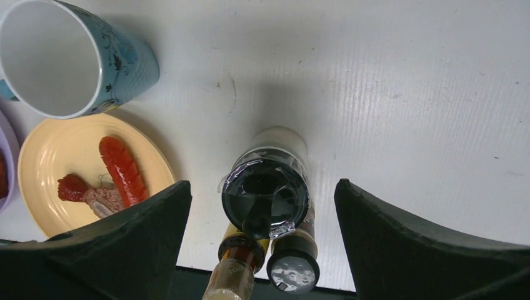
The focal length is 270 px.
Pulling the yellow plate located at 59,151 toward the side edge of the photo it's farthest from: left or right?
right
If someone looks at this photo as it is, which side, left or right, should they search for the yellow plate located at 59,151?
left
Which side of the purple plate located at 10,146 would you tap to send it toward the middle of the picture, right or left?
left
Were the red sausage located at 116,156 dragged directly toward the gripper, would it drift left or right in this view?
right
